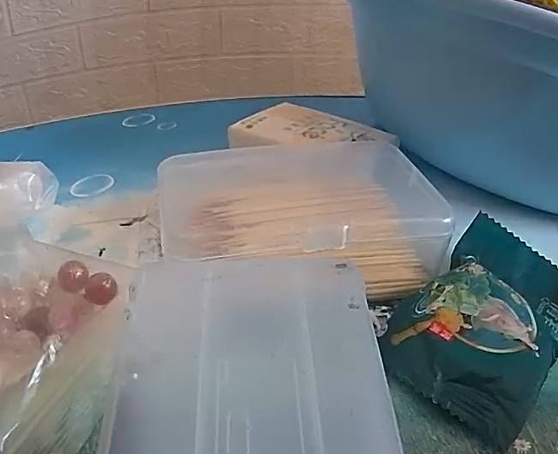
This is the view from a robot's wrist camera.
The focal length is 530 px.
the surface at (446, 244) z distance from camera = 16.1 cm
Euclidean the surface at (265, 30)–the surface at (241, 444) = 70.3 cm
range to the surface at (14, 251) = 15.7 cm
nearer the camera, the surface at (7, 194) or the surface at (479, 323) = the surface at (479, 323)
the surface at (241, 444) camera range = 8.8 cm
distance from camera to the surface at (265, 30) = 71.3 cm
